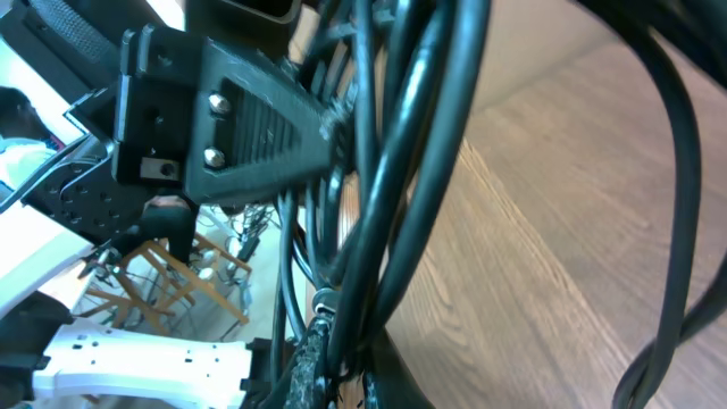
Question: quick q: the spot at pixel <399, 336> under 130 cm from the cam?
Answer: yes

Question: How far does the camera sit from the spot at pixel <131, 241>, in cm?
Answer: 175.4

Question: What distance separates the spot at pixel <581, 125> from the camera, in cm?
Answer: 67.6

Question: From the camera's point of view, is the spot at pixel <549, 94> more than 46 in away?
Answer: no

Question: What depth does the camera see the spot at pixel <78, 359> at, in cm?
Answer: 35.8

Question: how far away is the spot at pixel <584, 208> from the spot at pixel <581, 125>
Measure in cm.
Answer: 20.7

